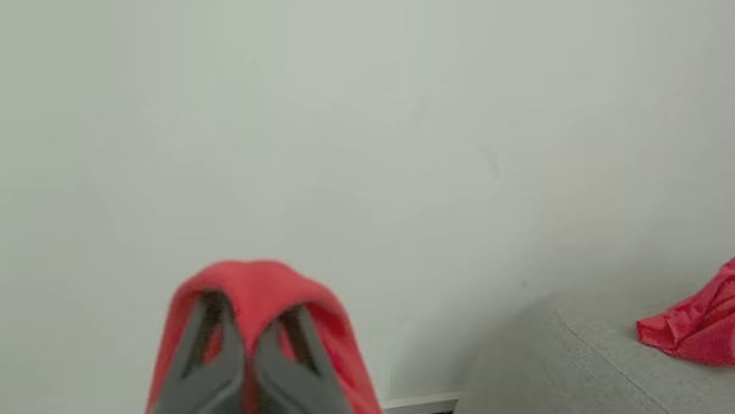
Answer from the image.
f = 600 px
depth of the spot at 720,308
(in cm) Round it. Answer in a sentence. The depth of the spot at 720,308 is 60 centimetres.
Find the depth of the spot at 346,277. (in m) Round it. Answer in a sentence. From where the picture was taken, the spot at 346,277 is about 0.73 metres away.
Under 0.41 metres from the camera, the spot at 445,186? No.
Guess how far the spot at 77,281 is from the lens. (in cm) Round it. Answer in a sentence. In this image, the depth of the spot at 77,281 is roughly 57 centimetres.
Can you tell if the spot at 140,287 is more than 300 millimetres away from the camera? Yes.
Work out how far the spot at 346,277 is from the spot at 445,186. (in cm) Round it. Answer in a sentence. A string stretched from the spot at 346,277 to the spot at 445,186 would measure 16 centimetres.
